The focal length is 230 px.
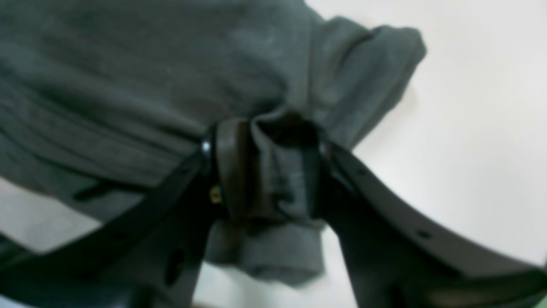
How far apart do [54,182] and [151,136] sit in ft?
0.167

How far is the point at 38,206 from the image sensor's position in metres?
0.121

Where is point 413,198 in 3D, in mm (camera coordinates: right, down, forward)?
(88, 28, 147)

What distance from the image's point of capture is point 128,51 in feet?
0.371

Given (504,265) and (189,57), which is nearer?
(504,265)

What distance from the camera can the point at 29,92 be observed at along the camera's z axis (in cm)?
10.6

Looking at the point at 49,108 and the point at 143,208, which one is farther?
the point at 49,108

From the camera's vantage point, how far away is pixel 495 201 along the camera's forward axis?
15.3 centimetres

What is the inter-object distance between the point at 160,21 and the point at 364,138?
0.408 feet

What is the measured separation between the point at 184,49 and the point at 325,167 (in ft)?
0.294

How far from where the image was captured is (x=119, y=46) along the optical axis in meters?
0.112

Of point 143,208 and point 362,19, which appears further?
point 362,19

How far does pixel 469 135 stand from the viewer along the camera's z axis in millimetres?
146

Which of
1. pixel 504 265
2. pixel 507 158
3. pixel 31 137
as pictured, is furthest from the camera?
pixel 507 158

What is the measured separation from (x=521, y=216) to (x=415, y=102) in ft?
0.370

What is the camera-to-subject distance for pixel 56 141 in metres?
0.109

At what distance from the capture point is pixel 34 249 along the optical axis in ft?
0.416

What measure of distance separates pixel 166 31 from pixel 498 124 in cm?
20.1

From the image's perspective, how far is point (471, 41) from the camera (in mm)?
138

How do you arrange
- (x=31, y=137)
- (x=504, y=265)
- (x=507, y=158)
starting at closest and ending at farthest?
(x=504, y=265) → (x=31, y=137) → (x=507, y=158)

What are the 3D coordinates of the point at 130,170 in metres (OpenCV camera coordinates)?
(-0.070, 0.008, 0.114)

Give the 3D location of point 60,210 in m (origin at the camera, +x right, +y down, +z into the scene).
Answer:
(-0.109, 0.028, 0.118)

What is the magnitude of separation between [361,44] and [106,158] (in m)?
0.137
